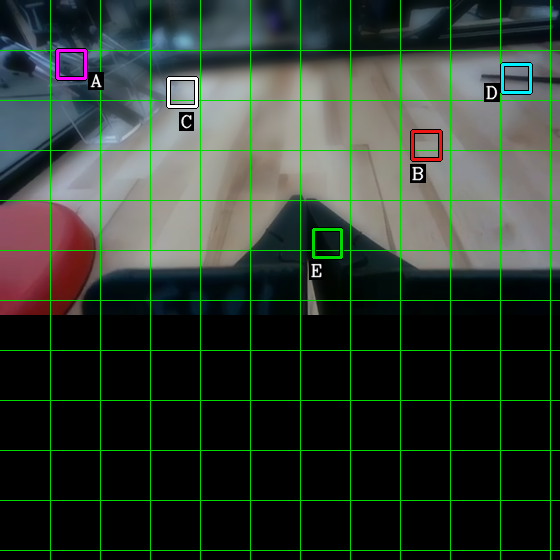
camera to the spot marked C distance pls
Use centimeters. roughly 45.9 centimetres
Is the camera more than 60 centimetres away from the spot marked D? no
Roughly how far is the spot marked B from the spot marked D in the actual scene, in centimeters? roughly 20.8 centimetres
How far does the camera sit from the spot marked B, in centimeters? roughly 27.6 centimetres
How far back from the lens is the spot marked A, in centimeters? roughly 33.4 centimetres
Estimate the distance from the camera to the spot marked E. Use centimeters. roughly 7.2 centimetres
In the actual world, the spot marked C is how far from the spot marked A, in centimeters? roughly 15.4 centimetres
